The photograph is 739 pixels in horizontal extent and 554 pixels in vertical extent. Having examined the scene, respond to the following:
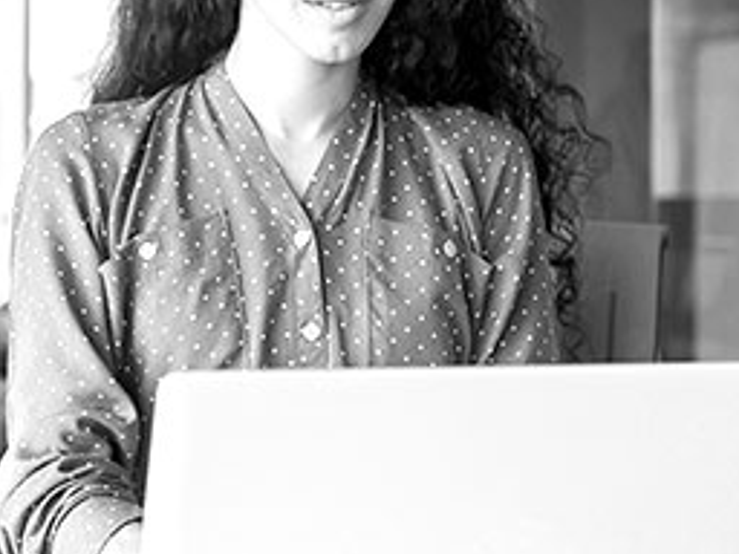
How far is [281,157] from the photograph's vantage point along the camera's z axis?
6.71 feet

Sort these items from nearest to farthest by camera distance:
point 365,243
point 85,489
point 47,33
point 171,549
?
1. point 171,549
2. point 85,489
3. point 365,243
4. point 47,33

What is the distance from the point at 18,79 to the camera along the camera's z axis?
4.52 m

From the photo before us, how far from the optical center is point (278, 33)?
2013 millimetres

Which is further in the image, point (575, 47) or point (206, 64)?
point (575, 47)

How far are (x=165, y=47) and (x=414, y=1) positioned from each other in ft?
0.90

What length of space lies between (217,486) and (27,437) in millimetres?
959

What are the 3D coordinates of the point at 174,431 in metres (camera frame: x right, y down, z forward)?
(-0.09, 0.07, 0.92)

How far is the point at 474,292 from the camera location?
2.12 metres

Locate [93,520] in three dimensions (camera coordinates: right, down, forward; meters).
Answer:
(-0.22, 0.19, 1.62)

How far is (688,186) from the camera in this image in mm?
4592

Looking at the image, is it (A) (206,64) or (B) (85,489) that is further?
(A) (206,64)

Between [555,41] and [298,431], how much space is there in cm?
373

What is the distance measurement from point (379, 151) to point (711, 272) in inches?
104

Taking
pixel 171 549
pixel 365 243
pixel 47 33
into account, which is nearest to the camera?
pixel 171 549

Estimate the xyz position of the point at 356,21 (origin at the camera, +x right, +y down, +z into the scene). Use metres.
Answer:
(-0.01, -0.24, 1.90)

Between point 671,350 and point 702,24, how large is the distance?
0.72 m

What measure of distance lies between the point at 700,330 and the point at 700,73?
569 millimetres

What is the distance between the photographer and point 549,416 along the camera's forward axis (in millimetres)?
950

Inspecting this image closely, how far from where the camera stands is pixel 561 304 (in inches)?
92.9

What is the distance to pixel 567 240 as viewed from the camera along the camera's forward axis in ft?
7.62

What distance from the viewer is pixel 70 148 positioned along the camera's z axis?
2.01m

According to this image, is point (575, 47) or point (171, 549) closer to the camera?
point (171, 549)
